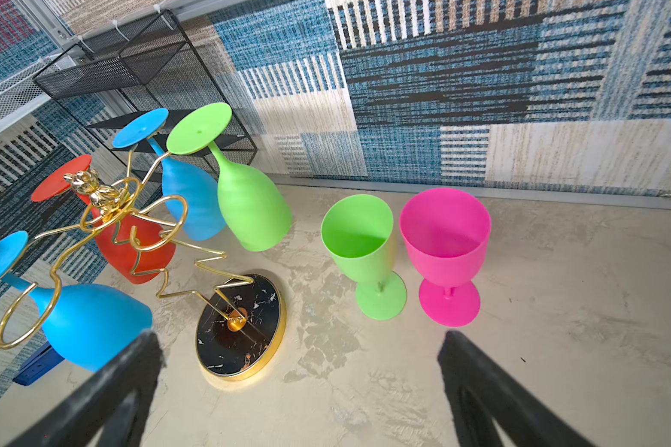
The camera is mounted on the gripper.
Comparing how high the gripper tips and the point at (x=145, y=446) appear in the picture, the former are higher.
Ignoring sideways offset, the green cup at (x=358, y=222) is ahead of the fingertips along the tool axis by 25 cm.
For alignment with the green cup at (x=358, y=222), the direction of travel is right.
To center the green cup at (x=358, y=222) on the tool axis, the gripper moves 8 cm to the right and 12 cm down.
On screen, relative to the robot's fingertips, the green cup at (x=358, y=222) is higher.
